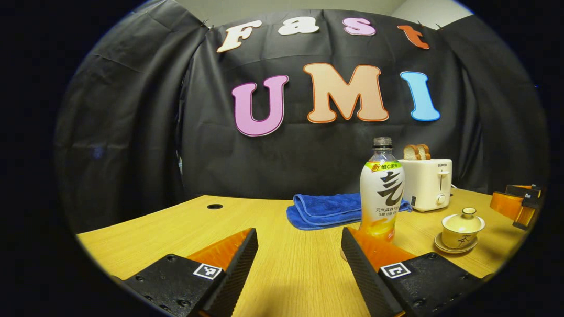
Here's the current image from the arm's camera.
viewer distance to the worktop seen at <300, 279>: 0.188 meters
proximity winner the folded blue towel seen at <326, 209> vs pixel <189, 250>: Pixel <189, 250>
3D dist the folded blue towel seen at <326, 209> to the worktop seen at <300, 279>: 0.281 meters
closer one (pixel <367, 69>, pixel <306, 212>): Pixel <306, 212>
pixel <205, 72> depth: 0.829 meters
